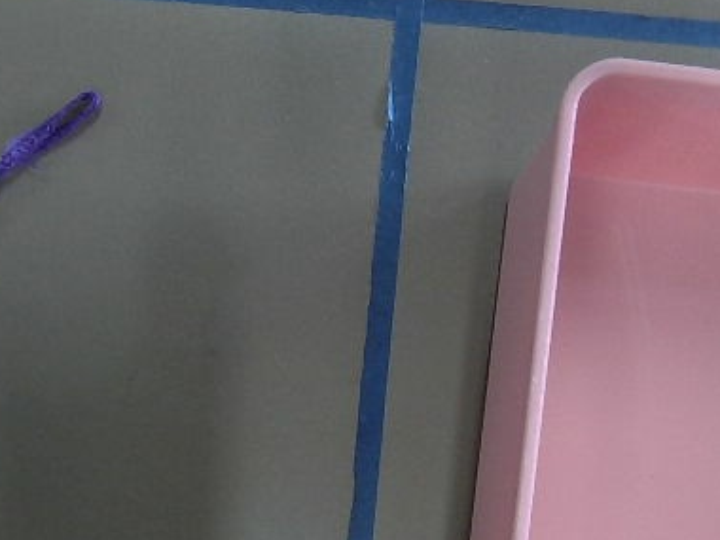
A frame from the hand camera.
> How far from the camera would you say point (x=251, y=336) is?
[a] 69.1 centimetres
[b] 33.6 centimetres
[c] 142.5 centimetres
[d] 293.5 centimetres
b
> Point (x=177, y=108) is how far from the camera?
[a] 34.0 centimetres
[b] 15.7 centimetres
a
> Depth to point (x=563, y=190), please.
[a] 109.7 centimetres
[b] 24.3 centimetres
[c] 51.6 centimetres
b
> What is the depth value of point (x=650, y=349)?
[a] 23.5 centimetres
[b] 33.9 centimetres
b
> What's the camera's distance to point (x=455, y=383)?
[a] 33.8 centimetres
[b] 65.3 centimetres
a
